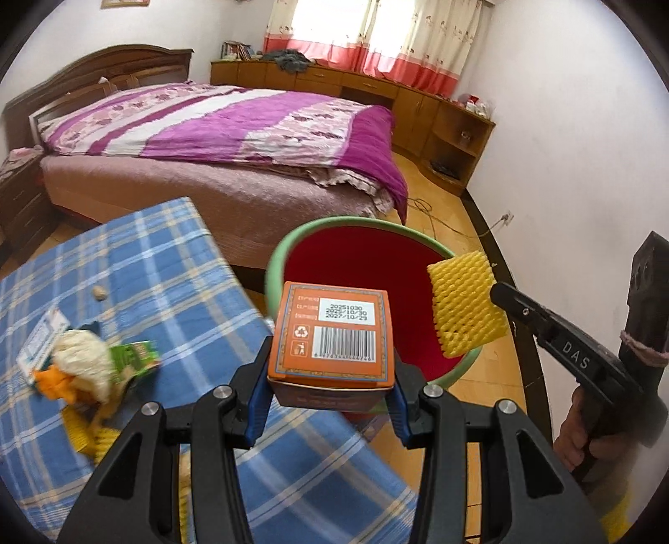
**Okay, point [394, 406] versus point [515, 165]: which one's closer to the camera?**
Point [394, 406].

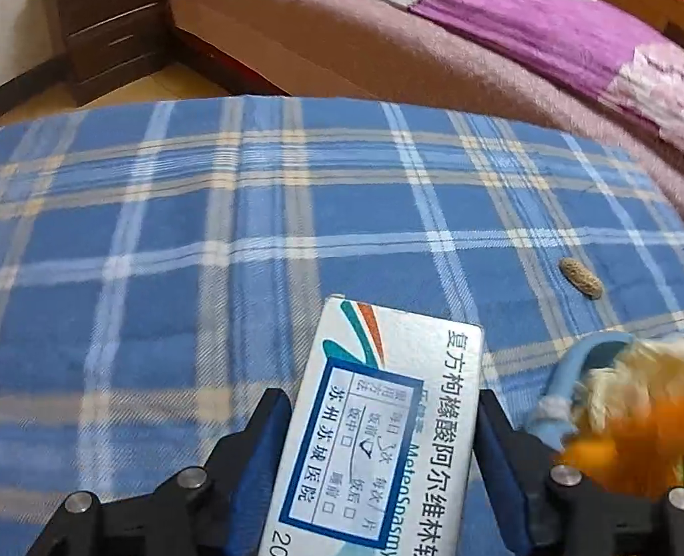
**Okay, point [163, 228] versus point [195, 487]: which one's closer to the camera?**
Point [195, 487].

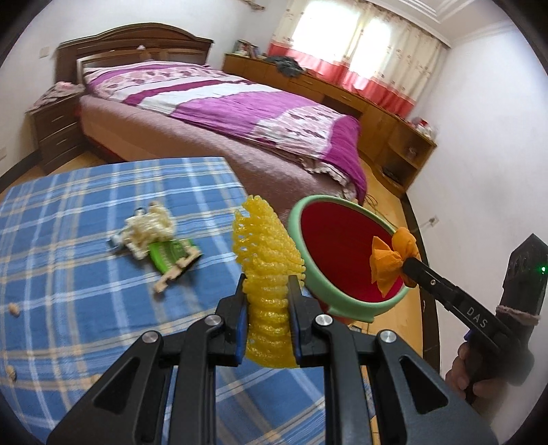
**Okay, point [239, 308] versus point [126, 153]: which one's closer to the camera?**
Point [239, 308].

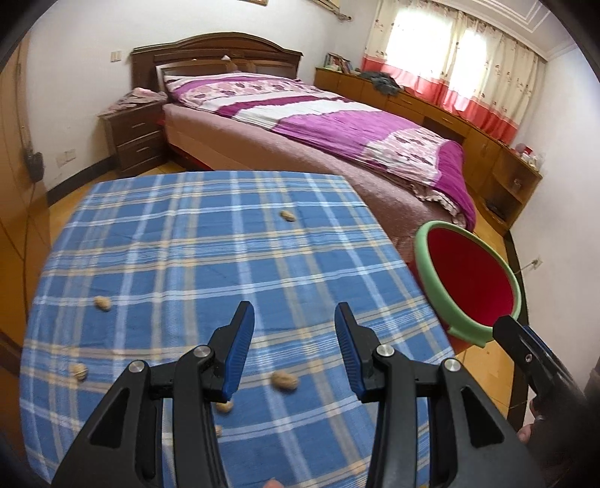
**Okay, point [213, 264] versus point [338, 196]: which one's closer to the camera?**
Point [213, 264].

